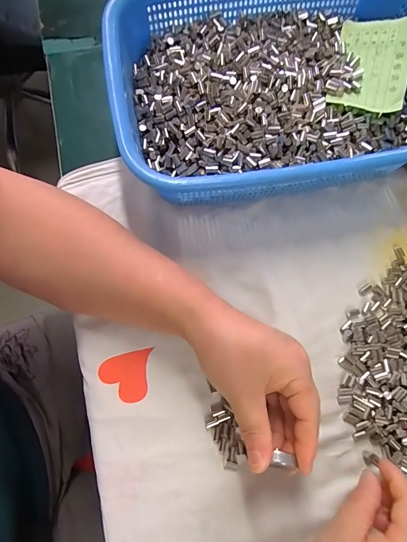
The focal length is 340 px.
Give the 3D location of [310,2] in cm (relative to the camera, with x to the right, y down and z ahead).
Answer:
(10.3, -25.7, 34.2)

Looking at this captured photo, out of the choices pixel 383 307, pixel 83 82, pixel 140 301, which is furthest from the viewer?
pixel 83 82

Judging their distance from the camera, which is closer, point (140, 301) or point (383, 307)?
point (140, 301)

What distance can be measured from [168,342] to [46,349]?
0.779 ft

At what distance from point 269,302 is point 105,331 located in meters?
0.148

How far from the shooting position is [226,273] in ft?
1.009

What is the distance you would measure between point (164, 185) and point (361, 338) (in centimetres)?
21.1

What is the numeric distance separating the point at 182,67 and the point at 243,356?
25.8cm

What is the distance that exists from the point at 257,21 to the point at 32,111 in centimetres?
107.6

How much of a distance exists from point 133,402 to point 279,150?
250mm

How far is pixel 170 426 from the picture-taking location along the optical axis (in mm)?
272

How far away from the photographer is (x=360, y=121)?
1.031 ft

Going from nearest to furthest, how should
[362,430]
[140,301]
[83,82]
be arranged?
[140,301], [362,430], [83,82]

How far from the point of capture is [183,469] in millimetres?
265

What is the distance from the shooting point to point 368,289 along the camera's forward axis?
12.17 inches

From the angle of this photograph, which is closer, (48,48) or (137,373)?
(137,373)

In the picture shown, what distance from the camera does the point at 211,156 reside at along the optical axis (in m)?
0.298

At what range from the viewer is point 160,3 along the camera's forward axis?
0.316 metres

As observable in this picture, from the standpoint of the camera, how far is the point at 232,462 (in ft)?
0.867

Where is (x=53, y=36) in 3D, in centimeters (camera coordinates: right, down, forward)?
(-16.8, -26.0, 38.9)

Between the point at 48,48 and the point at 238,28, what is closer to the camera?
the point at 238,28

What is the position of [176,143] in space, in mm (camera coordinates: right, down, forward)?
(-24, -111, 304)

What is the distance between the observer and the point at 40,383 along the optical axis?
435 millimetres
